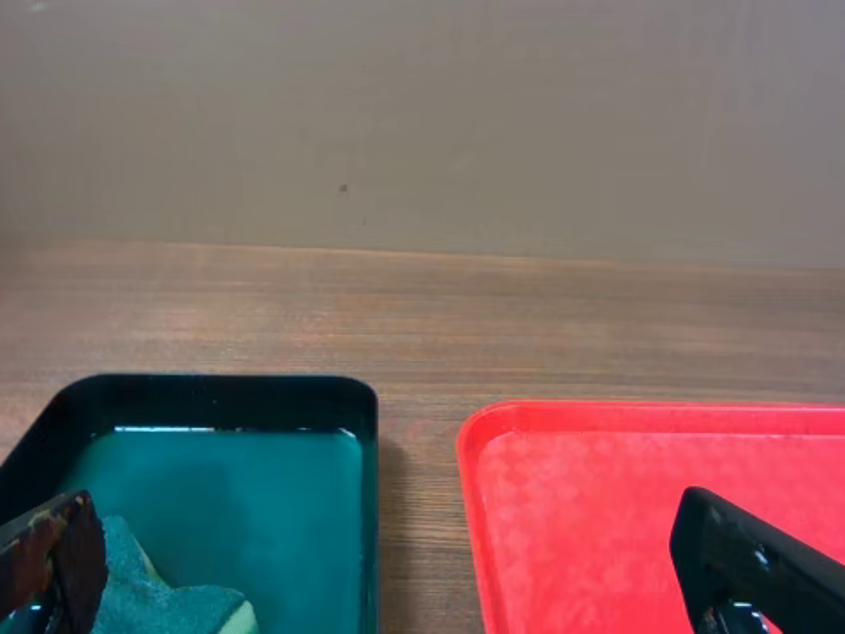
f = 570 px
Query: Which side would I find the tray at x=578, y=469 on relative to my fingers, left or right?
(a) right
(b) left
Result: (a) right
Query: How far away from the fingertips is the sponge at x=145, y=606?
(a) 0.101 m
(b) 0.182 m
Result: (b) 0.182 m
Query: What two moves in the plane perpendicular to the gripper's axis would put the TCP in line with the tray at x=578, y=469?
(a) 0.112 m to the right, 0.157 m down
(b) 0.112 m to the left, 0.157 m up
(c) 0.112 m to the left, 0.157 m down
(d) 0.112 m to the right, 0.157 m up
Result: (a) 0.112 m to the right, 0.157 m down
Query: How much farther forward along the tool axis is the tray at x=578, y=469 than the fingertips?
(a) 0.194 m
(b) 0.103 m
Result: (a) 0.194 m
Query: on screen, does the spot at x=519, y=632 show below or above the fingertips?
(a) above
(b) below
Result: (b) below
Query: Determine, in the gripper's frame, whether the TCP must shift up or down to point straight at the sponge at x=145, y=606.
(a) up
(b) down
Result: (b) down
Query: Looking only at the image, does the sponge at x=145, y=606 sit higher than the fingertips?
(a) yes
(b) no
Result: (b) no
